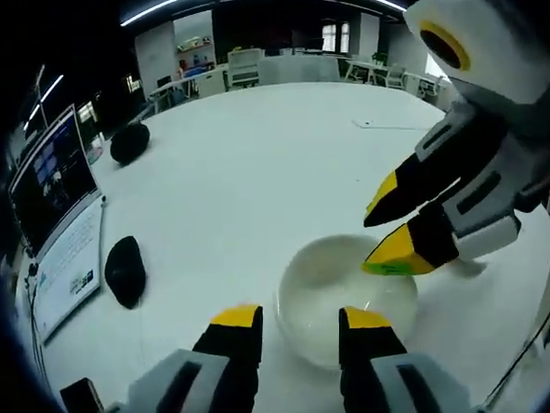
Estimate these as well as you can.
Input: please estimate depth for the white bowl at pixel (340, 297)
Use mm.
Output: 147
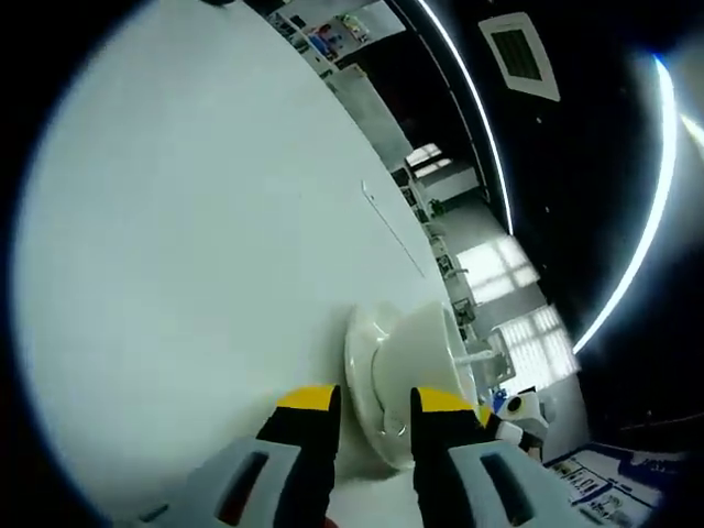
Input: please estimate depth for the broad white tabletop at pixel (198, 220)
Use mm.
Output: 85
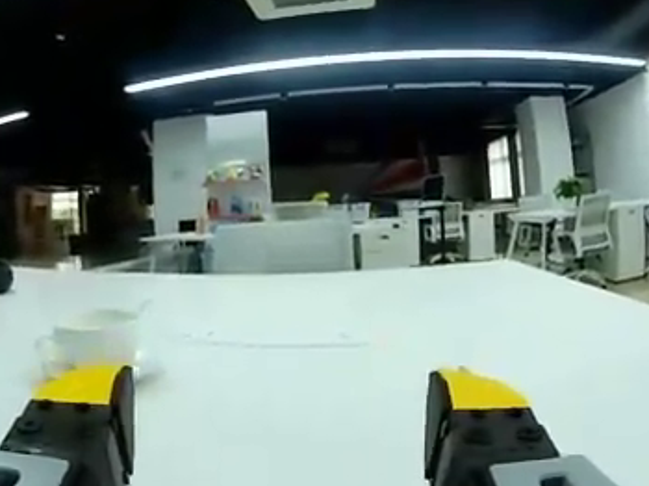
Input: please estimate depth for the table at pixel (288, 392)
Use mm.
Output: 382
